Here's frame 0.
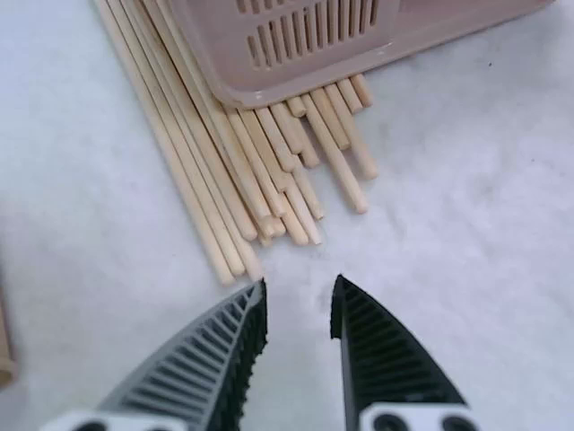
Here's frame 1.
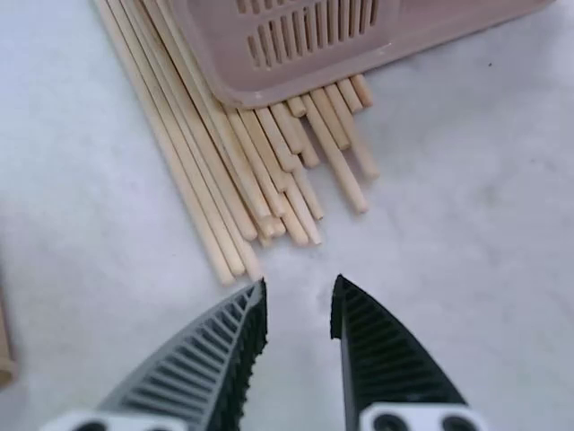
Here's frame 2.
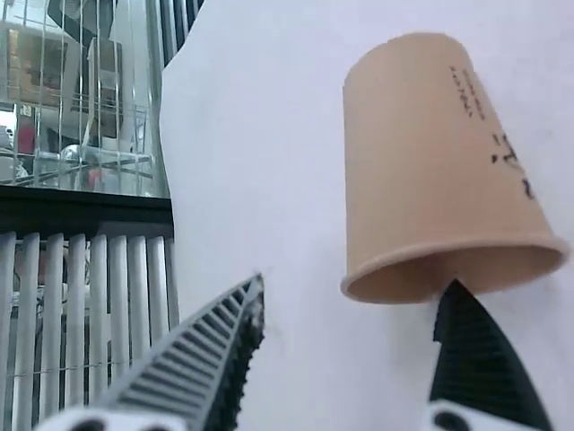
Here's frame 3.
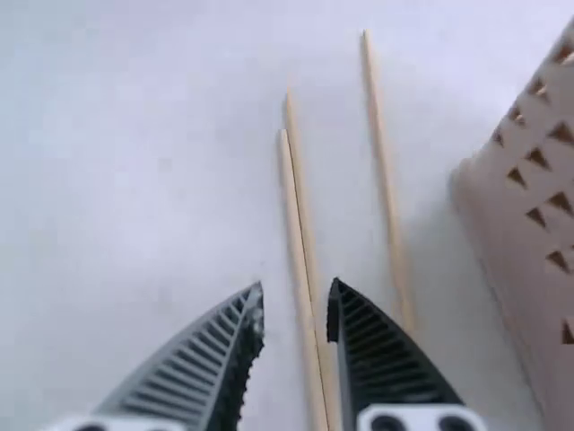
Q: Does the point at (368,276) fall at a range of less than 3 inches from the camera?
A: No.
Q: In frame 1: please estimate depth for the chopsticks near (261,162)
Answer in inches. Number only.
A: 6.2
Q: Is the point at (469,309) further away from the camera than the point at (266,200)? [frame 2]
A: No.
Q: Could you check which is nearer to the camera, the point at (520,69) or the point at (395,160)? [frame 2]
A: point at (395,160)
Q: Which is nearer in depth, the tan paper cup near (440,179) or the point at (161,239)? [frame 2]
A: tan paper cup near (440,179)
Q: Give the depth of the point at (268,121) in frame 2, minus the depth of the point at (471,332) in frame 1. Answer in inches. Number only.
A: 7.0
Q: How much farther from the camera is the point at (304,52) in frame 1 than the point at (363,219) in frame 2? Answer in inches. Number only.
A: 1.7
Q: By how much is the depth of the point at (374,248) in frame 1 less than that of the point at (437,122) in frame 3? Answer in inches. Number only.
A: 3.1
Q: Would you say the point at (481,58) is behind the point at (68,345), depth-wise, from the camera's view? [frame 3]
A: Yes.
